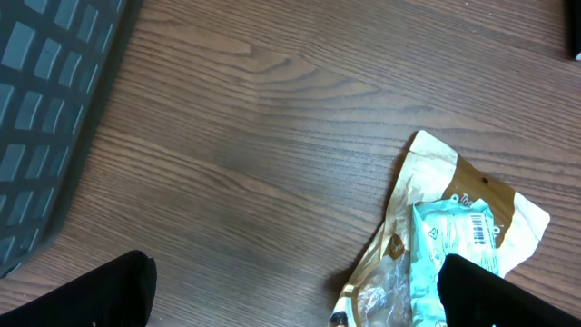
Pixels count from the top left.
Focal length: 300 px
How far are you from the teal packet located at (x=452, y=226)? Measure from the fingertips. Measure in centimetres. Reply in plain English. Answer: Straight-line range from the fingertips to the teal packet located at (x=452, y=226): 19.5 cm.
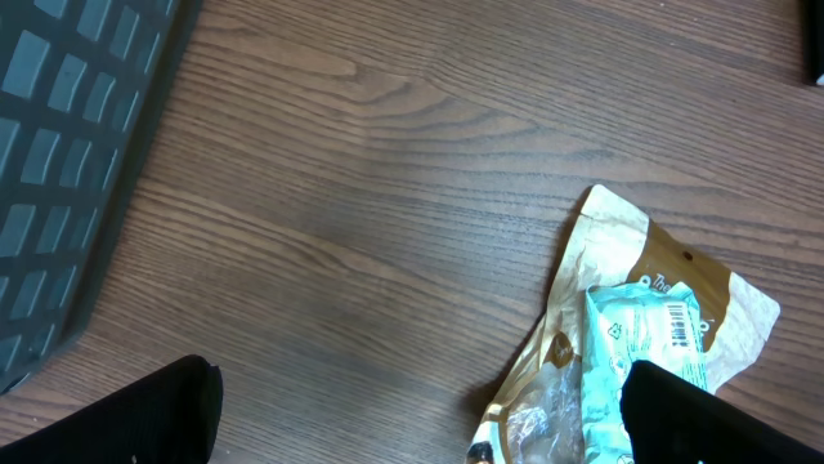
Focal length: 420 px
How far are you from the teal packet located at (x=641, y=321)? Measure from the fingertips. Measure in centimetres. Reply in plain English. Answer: Straight-line range from the fingertips to the teal packet located at (x=641, y=321): 19.5 cm.
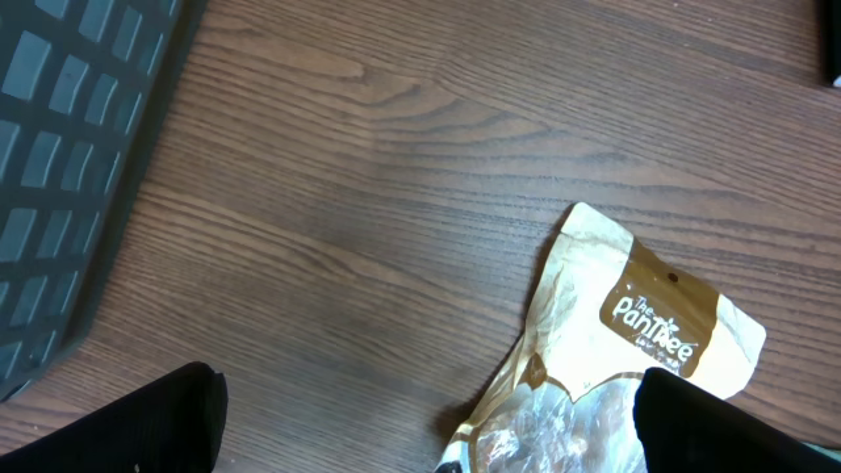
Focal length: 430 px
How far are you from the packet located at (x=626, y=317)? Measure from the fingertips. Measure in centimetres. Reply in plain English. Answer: Straight-line range from the fingertips to the packet located at (x=626, y=317): 20.6 cm.
